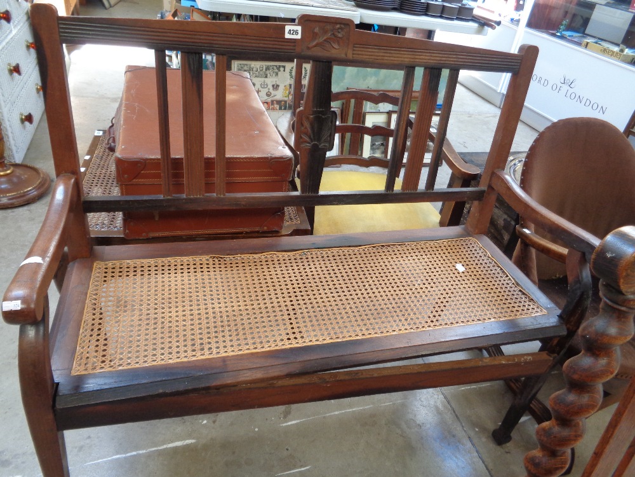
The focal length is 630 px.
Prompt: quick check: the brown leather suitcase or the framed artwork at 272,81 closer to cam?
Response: brown leather suitcase

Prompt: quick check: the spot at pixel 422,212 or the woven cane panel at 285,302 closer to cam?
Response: woven cane panel at 285,302

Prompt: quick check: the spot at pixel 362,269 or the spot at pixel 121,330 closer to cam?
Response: spot at pixel 121,330

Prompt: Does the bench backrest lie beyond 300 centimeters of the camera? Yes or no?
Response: no

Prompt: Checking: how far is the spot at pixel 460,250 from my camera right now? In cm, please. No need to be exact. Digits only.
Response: 152

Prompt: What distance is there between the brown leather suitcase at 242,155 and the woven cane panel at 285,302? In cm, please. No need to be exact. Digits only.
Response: 37

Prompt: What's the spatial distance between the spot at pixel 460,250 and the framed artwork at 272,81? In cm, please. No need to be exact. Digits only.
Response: 152

